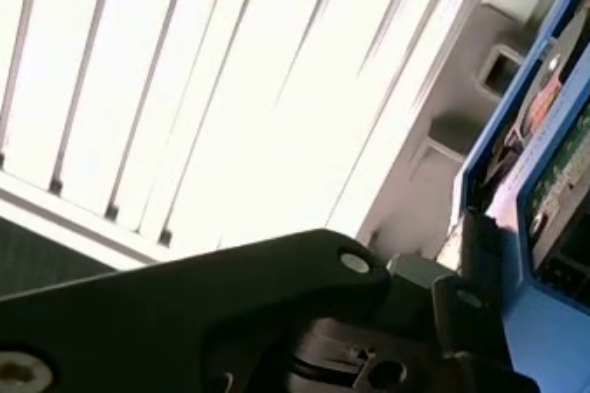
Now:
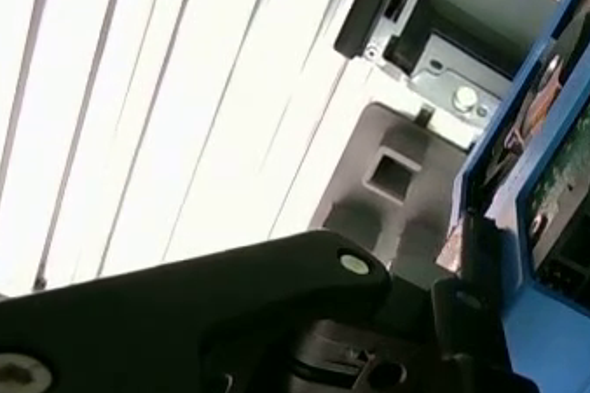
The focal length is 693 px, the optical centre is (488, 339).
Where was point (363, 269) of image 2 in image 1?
on the gripper
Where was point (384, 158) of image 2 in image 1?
[499, 59]
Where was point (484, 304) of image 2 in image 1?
on the gripper
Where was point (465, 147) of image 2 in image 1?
hidden
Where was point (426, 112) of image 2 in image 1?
[538, 16]
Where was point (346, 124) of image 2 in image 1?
[451, 29]
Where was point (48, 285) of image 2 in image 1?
[119, 211]
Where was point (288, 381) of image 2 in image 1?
on the gripper
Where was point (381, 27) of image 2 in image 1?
out of view
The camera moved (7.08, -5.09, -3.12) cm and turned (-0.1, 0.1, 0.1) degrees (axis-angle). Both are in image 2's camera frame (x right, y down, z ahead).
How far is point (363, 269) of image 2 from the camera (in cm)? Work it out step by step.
Match in image 1: it moves with the camera, so can't triangulate
Depth ~ 10.9 cm
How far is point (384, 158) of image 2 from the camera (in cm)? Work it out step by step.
Match in image 1: (499, 59)
Lens distortion: small
With the camera's turn undone = (499, 59) rotated by (0.1, -0.1, -0.1) degrees = (497, 58)
Shift in x = 497 - 384 = 113 px
Pixels from centre = 497 - 488 = 9 px
Depth = (focal length * move right - pixels from centre * move ahead) / shift = (693 * 7.08 - 9 * (-3.12)) / 113 = (4906.44 - (-28.08)) / 113 = 4934.52 / 113 = 43.7 cm
